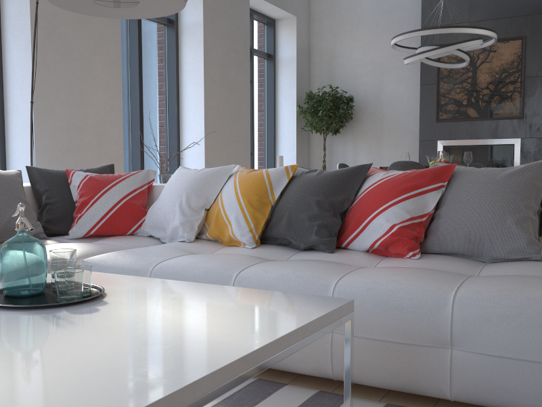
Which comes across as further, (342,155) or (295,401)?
(342,155)

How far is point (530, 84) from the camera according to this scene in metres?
7.31

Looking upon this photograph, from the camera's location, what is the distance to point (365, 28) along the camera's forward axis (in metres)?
8.61

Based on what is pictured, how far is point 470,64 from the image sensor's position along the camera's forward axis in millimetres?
7619

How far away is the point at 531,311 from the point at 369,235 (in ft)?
3.12

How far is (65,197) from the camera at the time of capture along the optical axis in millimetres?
3518

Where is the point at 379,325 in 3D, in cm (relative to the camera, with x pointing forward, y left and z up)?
(200, -37, -41)

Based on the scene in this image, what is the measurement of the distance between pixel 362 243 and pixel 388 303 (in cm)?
70

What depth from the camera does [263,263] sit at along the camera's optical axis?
2.46m

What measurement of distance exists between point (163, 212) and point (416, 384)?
1740mm

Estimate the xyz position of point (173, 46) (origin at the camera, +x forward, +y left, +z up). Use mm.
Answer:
(6781, 1093, 1759)

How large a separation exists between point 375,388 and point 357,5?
24.2 feet

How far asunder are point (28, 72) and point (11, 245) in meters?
3.43

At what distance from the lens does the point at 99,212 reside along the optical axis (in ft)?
11.0

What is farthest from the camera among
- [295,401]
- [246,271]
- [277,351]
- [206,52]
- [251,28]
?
[251,28]

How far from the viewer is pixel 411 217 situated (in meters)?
2.58

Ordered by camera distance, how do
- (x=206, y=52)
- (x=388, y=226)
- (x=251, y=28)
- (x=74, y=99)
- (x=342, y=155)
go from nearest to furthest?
(x=388, y=226), (x=74, y=99), (x=206, y=52), (x=251, y=28), (x=342, y=155)

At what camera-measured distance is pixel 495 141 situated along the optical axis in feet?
24.7

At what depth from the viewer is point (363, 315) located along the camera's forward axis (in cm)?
203

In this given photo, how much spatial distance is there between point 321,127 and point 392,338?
6540 mm

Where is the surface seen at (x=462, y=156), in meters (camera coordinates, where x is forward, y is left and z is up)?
(7.74, -2.46, 0.60)

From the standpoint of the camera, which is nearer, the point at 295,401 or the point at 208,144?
the point at 295,401

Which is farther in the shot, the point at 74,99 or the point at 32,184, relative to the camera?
the point at 74,99
